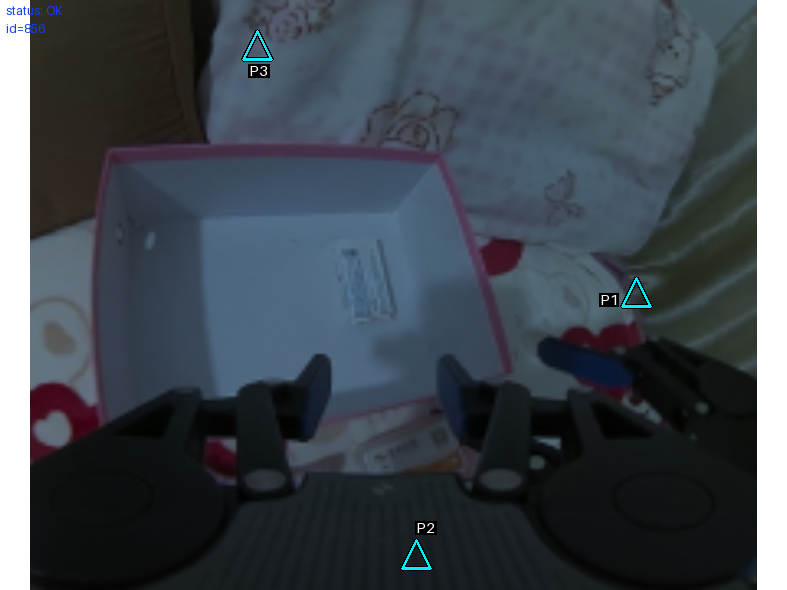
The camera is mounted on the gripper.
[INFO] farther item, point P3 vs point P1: Point P1
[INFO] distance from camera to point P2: 5 centimeters
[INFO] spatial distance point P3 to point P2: 37 centimeters
